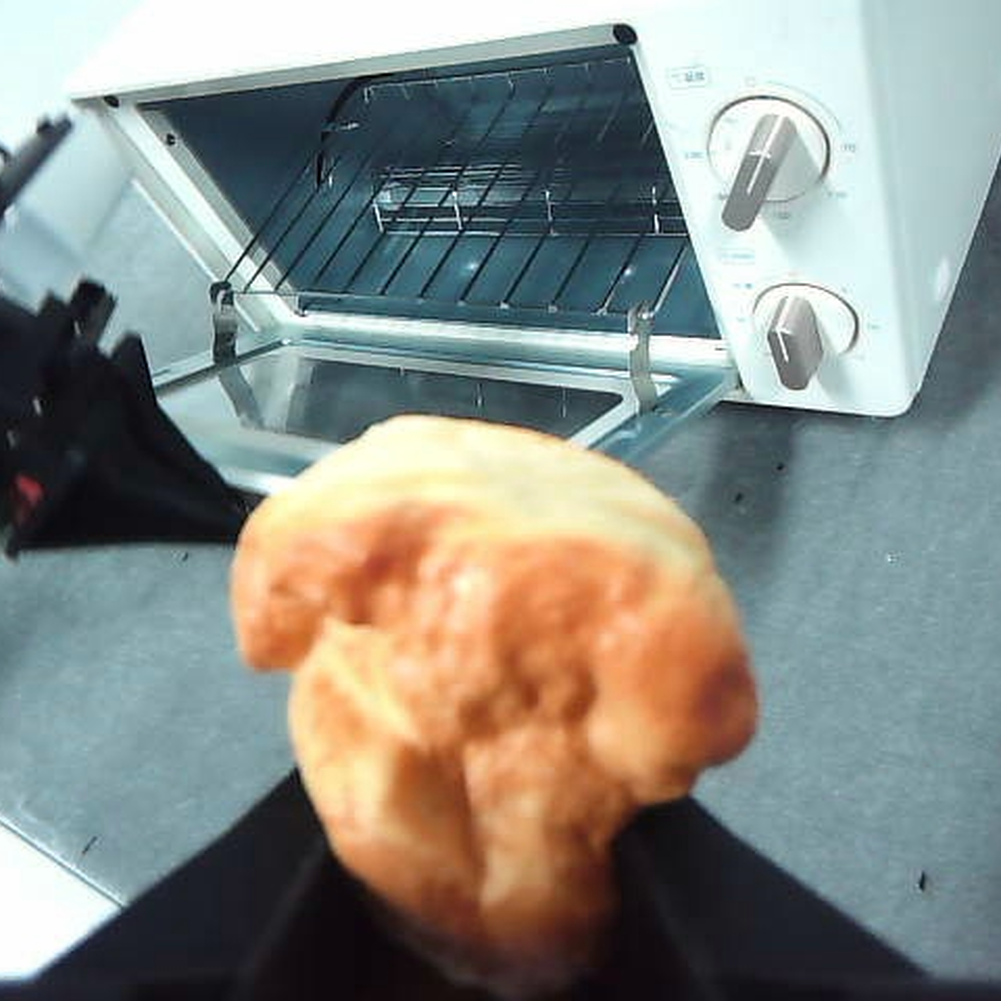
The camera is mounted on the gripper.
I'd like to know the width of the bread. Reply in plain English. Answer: To fit around the bread, the fingers should spread 0.041 m.
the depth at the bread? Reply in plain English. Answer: As far as I can tell, the bread is 0.077 m from the camera.
